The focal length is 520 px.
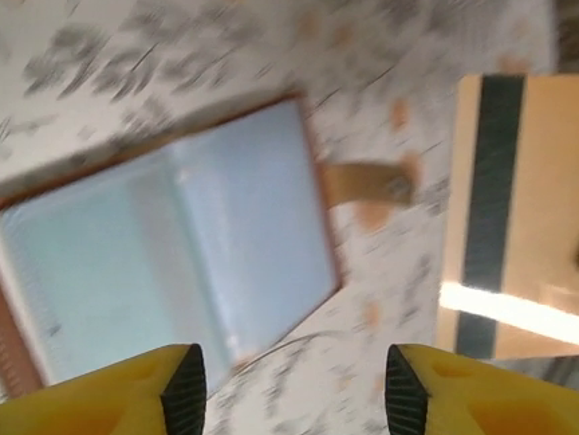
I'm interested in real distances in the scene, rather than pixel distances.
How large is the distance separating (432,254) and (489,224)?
0.692 feet

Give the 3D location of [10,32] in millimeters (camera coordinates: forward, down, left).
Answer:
(152, -55, 84)

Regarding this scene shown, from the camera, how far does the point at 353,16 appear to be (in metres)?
0.273

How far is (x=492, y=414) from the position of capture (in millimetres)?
73

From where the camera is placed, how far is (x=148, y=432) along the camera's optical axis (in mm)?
66

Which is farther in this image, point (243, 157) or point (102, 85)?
point (243, 157)

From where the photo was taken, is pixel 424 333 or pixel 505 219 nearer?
pixel 505 219

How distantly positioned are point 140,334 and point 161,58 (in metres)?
0.100

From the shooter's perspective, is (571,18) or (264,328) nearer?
(264,328)

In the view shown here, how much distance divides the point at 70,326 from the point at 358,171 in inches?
6.80

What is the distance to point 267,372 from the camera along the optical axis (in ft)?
0.806

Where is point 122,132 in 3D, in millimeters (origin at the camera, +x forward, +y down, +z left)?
(182, -30, 59)

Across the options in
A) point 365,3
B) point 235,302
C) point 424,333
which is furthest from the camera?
point 424,333

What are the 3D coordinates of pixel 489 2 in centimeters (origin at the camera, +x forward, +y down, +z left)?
(40.3, -17.1, -16.0)

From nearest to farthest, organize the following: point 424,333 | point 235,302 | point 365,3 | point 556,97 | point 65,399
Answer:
1. point 65,399
2. point 556,97
3. point 235,302
4. point 365,3
5. point 424,333

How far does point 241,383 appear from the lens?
23.4cm

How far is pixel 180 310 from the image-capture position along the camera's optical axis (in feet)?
0.642

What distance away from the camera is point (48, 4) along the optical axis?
159 mm

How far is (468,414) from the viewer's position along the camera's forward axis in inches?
2.74

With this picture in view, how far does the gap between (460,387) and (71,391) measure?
2.14 inches

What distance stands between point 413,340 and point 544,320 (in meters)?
0.190

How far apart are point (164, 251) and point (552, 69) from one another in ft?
1.596

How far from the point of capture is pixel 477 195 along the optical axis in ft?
0.476
